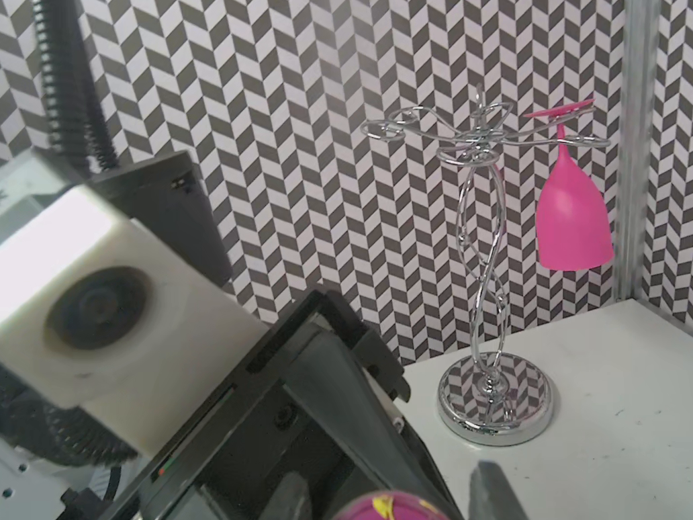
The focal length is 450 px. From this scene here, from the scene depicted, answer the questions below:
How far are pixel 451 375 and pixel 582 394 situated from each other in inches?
6.72

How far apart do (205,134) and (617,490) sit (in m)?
0.603

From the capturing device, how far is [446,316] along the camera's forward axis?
2.434 ft

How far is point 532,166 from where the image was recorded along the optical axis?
668mm

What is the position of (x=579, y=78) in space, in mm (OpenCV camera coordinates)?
(342, -249, 635)

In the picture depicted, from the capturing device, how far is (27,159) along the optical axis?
0.347ft

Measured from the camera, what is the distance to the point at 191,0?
51.7cm

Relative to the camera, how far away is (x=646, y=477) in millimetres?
483

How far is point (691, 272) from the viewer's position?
2.078 feet

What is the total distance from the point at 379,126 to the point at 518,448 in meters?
0.415

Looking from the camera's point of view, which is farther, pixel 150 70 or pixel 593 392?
pixel 593 392

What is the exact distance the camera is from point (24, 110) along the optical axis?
52.3cm

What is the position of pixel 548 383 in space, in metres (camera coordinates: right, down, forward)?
(0.270, 0.152, 0.602)

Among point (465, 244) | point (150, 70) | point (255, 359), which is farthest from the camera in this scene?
point (465, 244)

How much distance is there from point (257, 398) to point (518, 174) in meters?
0.621

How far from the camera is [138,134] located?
559 mm

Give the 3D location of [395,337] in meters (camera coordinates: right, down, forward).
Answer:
(0.084, 0.117, 0.743)

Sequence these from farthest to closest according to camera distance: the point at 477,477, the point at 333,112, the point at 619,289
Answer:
the point at 619,289
the point at 333,112
the point at 477,477

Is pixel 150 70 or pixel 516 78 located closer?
pixel 150 70

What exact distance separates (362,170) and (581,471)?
42.8 centimetres

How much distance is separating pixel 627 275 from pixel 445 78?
0.450 meters

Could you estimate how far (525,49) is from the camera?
1.994 feet

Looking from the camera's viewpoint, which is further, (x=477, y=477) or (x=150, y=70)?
(x=150, y=70)
